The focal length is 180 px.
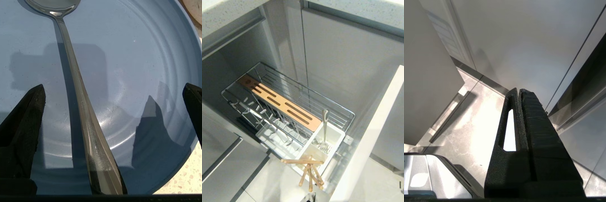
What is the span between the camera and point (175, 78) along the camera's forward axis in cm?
15.4

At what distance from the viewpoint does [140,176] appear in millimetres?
119

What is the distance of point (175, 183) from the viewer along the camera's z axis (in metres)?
0.14

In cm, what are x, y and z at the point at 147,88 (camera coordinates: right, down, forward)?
(3.8, -1.0, 15.0)

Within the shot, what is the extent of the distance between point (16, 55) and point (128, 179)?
117 millimetres

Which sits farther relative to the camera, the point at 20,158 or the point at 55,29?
the point at 55,29

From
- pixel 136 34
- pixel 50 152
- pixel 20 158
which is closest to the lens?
pixel 20 158

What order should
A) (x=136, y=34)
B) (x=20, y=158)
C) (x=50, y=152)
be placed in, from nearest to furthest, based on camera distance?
(x=20, y=158), (x=50, y=152), (x=136, y=34)

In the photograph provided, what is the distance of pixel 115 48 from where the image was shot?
0.15 m

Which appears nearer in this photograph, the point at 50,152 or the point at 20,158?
the point at 20,158

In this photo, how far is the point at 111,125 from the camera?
13.5 centimetres

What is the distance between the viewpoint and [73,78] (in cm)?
13.4

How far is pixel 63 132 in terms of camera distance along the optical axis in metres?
0.12

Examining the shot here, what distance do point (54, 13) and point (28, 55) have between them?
0.139 ft

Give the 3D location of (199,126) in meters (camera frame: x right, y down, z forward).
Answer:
(0.061, 0.016, 0.114)

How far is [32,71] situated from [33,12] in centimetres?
5.2

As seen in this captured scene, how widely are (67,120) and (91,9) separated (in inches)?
3.89

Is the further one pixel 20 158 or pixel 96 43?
pixel 96 43

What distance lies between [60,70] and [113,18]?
6.9 centimetres

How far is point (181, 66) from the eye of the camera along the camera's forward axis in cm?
15.5

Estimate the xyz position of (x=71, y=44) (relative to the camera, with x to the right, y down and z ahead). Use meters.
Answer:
(-0.023, -0.044, 0.142)

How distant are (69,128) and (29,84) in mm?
43

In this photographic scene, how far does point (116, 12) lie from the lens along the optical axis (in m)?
0.16
